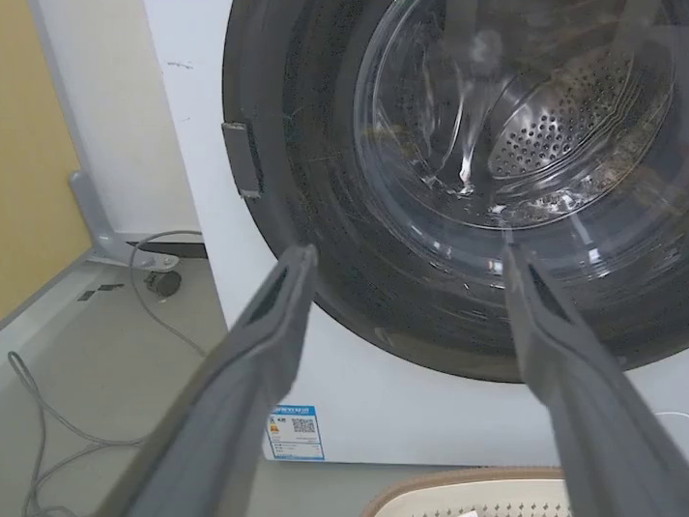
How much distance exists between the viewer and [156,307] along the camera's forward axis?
1029 mm

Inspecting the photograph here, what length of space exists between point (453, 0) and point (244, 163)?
0.206 metres

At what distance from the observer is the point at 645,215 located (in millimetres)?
395

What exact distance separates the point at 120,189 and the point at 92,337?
0.324 meters

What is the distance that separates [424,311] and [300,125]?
8.06 inches

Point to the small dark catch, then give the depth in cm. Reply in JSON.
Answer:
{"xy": [244, 157], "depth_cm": 36.9}

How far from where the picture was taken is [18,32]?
0.878 metres

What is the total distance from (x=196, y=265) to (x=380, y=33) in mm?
868

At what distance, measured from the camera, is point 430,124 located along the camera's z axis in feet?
1.374

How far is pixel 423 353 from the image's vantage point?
1.505ft

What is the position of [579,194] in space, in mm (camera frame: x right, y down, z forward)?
(226, -61, 428)

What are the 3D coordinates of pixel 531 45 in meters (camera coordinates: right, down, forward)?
(0.155, -0.179, 0.366)

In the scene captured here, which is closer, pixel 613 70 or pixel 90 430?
pixel 613 70

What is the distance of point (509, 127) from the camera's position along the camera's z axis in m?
0.413

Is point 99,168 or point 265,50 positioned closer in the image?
point 265,50

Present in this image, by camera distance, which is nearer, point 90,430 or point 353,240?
point 353,240

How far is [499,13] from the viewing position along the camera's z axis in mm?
350

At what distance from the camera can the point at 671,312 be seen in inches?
14.99
